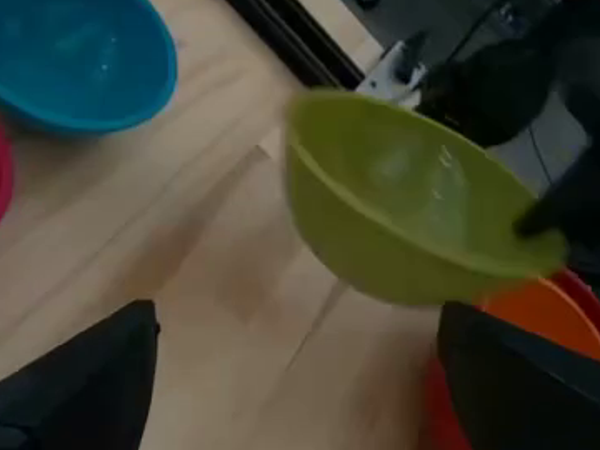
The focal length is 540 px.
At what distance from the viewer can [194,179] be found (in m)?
0.438

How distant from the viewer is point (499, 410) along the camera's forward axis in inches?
3.48

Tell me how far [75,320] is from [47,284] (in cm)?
2.9

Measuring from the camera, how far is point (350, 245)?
0.270 metres

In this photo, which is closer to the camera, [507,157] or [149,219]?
[149,219]

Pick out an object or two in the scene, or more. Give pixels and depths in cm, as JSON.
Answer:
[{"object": "blue bowl", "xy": [59, 35], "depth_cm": 37.8}, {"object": "yellow-green bowl", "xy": [409, 199], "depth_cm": 38.4}]

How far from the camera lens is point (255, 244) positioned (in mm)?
449

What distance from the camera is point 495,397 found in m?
0.089

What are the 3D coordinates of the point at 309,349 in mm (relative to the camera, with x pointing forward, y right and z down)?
(436, 7, 100)

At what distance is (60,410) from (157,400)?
0.303m

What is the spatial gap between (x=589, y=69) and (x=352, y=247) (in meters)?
0.149

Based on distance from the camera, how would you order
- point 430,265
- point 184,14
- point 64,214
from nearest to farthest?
point 430,265, point 64,214, point 184,14

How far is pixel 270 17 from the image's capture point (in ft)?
1.875

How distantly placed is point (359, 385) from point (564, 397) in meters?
0.394

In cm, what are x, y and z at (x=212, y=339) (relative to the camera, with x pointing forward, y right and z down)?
(38.7, -6.4, 8.3)

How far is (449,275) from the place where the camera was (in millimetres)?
253

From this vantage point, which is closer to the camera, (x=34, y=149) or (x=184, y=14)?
(x=34, y=149)

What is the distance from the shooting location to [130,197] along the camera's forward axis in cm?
39.5
